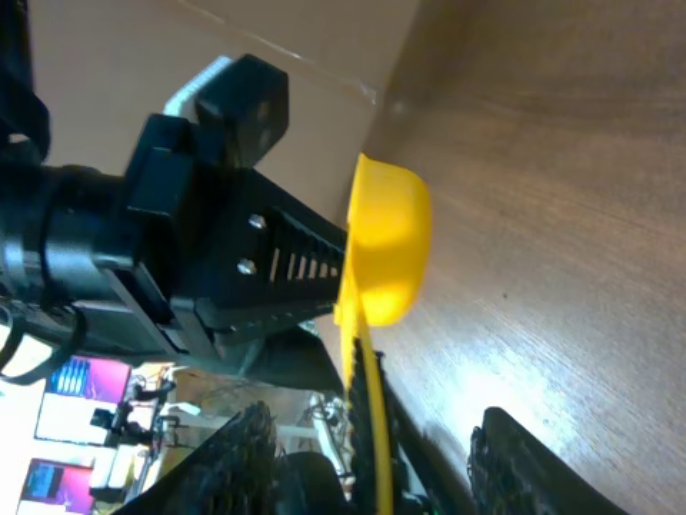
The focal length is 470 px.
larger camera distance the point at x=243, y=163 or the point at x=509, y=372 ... the point at x=509, y=372
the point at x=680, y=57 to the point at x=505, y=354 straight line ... 247 millimeters
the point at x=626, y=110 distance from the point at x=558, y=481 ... 346 millimeters
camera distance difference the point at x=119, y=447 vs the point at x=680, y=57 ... 1592 millimeters
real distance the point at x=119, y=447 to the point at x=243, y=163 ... 2010 millimeters
